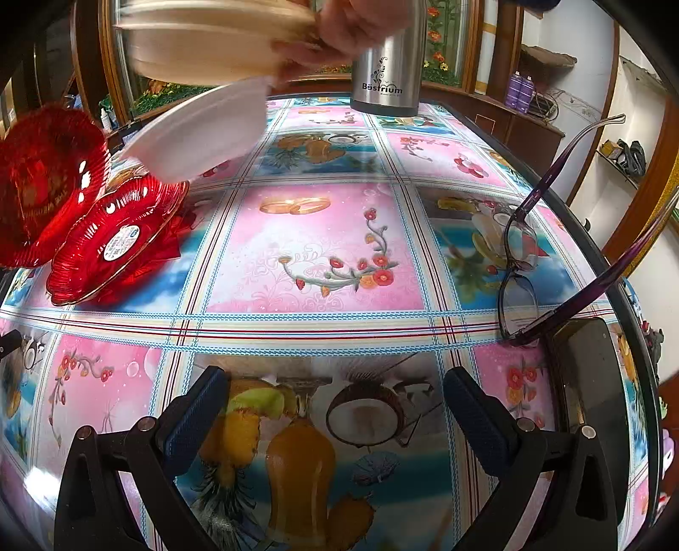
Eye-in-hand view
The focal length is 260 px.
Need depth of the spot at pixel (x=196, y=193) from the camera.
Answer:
It's roughly 21.4 centimeters from the lens.
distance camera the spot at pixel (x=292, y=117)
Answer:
Somewhere near 35.1 centimeters.
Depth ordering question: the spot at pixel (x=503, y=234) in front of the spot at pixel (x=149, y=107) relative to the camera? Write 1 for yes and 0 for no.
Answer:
1
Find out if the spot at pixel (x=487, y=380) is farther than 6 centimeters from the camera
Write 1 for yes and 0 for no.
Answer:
1
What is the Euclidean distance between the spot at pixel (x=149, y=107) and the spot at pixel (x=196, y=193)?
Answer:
I'd say 136.1 centimeters.
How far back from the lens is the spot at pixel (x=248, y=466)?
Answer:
Estimated at 9.0 centimeters.
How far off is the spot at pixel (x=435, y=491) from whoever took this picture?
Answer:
Somewhere near 8.2 centimeters.
